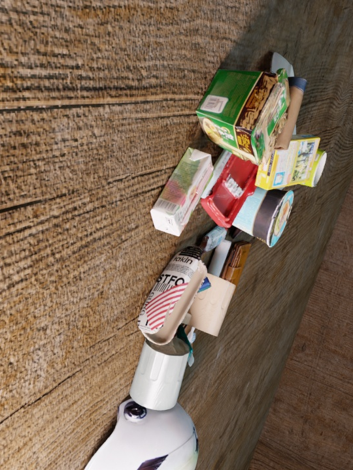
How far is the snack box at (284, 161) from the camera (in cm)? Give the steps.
Edges: (257, 169), (314, 169)
Physical size parallel to the image plane ≈ 10.0 cm
Apparent size = 314 − 257 = 57 px
Focal length ≈ 600 px
Depth = focal length × physical size / apparent size = 600 × 10.0 / 57 = 105.3 cm
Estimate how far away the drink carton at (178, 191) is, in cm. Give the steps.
Edges: (205, 152), (160, 231)
Physical size parallel to the image plane ≈ 13.1 cm
Apparent size = √((205 − 160)² + (231 − 152)²) = 91 px
Depth = focal length × physical size / apparent size = 600 × 13.1 / 91 = 86.4 cm
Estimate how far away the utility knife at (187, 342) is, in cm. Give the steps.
Edges: (179, 325), (193, 363)
Physical size parallel to the image plane ≈ 7.3 cm
Apparent size = √((193 − 179)² + (363 − 325)²) = 40 px
Depth = focal length × physical size / apparent size = 600 × 7.3 / 40 = 109.5 cm
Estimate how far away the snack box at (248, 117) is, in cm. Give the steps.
Edges: (257, 71), (257, 165)
Physical size parallel to the image plane ≈ 13.8 cm
Apparent size = 165 − 71 = 94 px
Depth = focal length × physical size / apparent size = 600 × 13.8 / 94 = 88.1 cm
